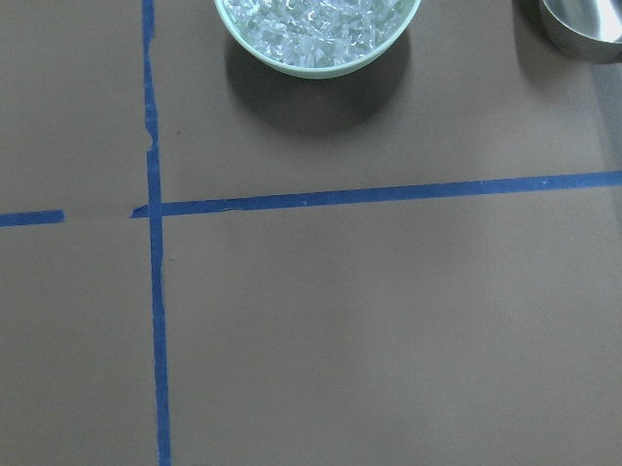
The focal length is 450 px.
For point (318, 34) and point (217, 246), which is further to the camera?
point (217, 246)

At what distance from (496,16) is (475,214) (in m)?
0.144

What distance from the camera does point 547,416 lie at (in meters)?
0.313

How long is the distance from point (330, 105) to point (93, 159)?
18.6 centimetres

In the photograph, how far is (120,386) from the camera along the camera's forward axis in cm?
33.7

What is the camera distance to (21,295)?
13.60 inches

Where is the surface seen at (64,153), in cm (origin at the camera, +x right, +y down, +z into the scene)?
(-19.1, -6.0, 34.6)

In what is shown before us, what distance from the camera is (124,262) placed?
0.340 meters

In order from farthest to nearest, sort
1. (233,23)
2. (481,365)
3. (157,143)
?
1. (157,143)
2. (481,365)
3. (233,23)

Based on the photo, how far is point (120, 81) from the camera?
34.5cm

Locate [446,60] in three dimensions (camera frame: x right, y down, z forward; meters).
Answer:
(0.098, -0.124, 0.327)

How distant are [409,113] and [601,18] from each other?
0.143m

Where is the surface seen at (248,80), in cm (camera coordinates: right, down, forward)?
(-4.8, -11.4, 33.8)

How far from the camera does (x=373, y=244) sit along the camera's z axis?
0.326 metres

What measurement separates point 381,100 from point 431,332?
6.78 inches

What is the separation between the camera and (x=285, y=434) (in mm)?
326

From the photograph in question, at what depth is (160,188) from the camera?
340mm

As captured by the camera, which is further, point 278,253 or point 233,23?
point 278,253

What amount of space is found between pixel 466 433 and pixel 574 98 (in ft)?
0.820

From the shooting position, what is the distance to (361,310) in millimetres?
325

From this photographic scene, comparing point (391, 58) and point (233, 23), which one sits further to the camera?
point (391, 58)

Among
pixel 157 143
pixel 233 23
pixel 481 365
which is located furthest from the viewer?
pixel 157 143

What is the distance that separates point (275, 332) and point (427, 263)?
0.397ft
